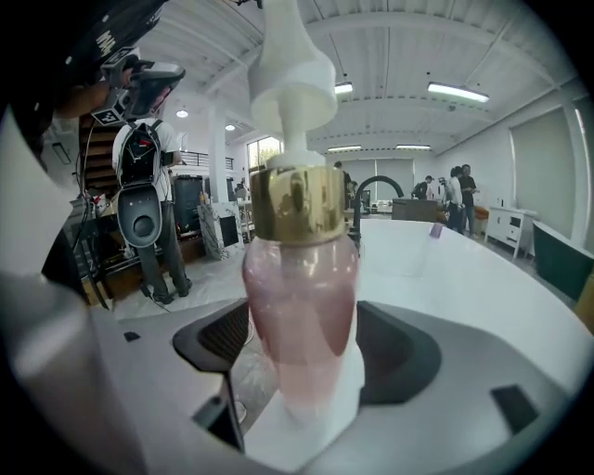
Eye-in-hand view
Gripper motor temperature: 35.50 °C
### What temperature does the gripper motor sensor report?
The gripper motor temperature is 35.50 °C.

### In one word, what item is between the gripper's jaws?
Bottle

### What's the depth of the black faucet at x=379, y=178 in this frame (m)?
0.55 metres.

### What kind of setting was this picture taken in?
A large, bright indoor room

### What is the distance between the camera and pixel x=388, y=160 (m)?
4.93 metres.

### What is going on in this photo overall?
A fisheye camera looks past a gripper at a pink pump bottle with a gold collar and a white pump top. Behind it is a large, bright room with a white ceiling and strip lights. Several people stand in the background, and some equipment is on the left.

